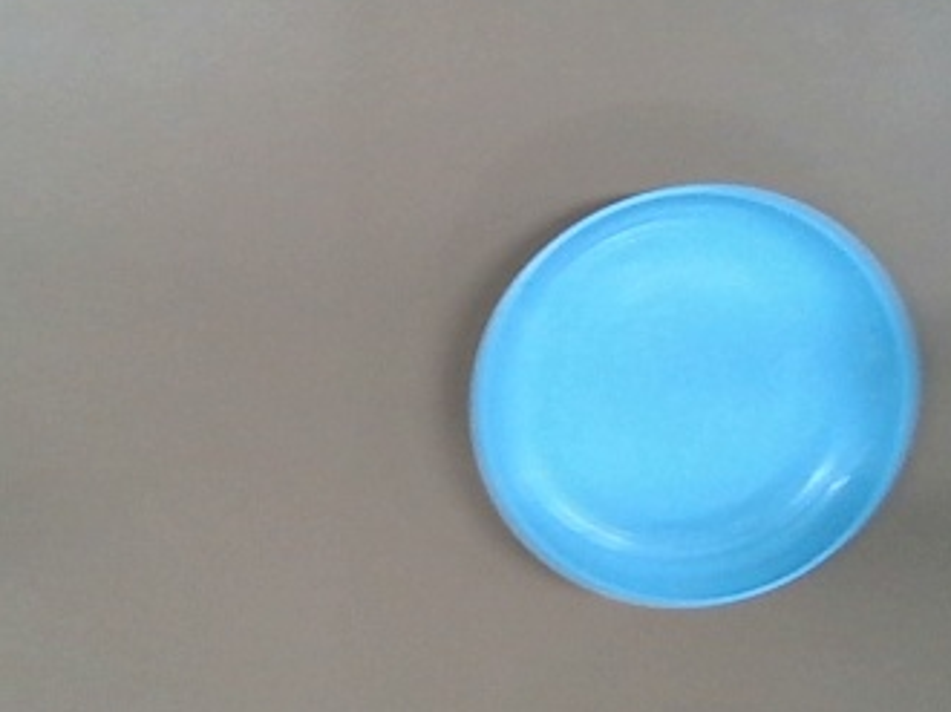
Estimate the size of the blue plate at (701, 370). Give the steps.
True size ~ 19.9 cm
Edges: (474, 396), (917, 396)
Size in pixels = 917 - 474 = 443 px
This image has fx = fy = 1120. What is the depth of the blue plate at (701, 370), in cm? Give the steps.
Distance = focal length * true size / size in pixels = 1120 * 19.9 / 443 = 50.3 cm
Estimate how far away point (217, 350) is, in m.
0.530
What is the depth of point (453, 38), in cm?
49.2
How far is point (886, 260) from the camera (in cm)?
50.8
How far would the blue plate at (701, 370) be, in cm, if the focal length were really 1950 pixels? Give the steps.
Distance = focal length * true size / size in pixels = 1950 * 19.9 / 443 = 87.6 cm
